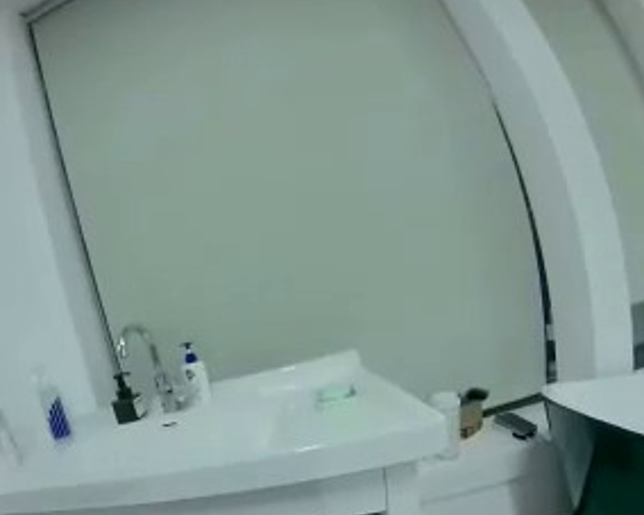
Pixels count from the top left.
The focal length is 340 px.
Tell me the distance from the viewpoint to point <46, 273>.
833 mm.
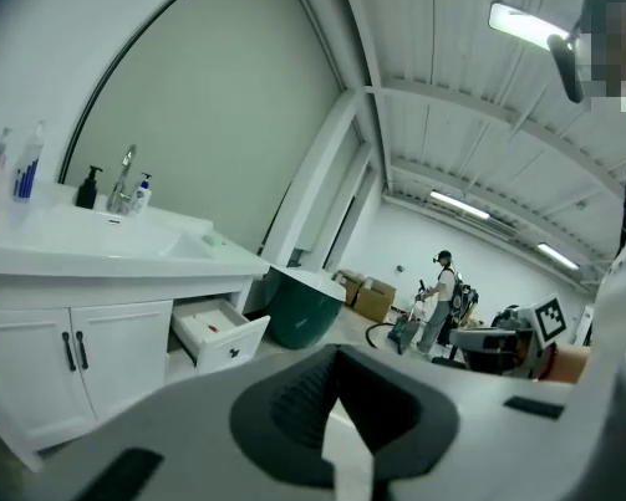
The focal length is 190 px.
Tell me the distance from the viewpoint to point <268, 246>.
1823 mm.
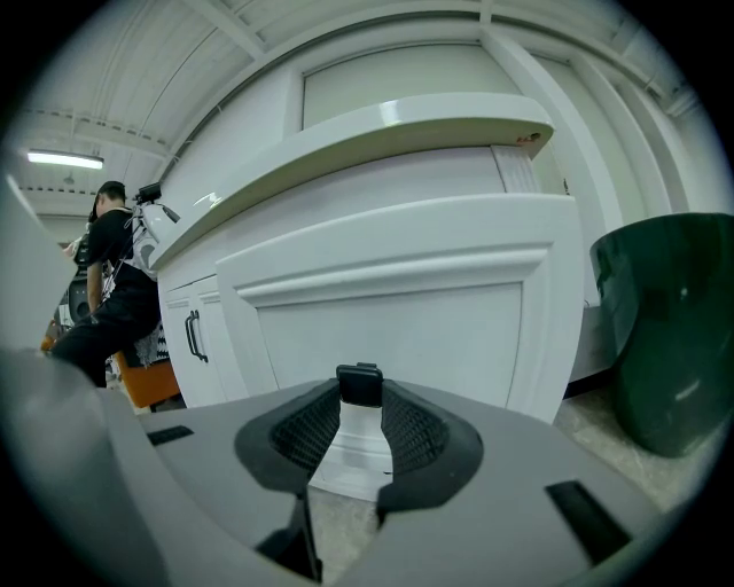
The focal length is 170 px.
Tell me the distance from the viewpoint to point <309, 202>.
199 mm.
